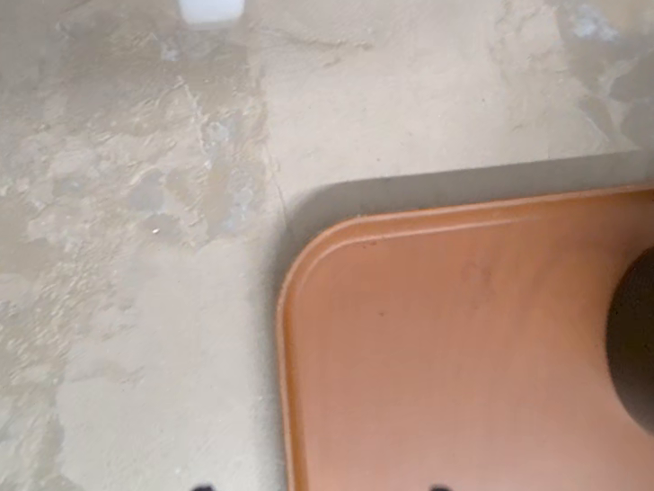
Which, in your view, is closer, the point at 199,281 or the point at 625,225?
the point at 199,281

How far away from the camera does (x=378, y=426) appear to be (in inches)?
9.28

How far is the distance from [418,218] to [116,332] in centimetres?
11.7

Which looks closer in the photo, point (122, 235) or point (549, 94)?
point (122, 235)

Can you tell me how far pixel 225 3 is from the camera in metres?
0.131

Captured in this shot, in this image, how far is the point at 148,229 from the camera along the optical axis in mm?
221

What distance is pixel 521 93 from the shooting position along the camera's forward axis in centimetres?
24.0

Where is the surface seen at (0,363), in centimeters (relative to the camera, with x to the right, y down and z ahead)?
(-11.4, 3.8, 21.7)

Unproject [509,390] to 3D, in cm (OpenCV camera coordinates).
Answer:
(7.1, 5.2, 24.4)

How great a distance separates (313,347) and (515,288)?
0.082 m

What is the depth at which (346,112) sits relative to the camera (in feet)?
0.754

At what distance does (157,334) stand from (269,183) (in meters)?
0.066

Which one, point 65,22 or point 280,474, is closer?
point 65,22

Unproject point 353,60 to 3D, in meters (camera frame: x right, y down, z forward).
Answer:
(0.010, -0.068, 0.229)

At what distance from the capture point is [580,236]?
24.4 centimetres

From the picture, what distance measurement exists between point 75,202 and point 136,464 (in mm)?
91

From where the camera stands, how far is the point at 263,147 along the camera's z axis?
0.741 feet

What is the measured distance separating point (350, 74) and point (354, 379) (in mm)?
108

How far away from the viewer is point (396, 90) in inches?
9.14

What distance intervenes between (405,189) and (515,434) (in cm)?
10.0

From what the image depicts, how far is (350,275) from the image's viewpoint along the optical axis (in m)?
0.230
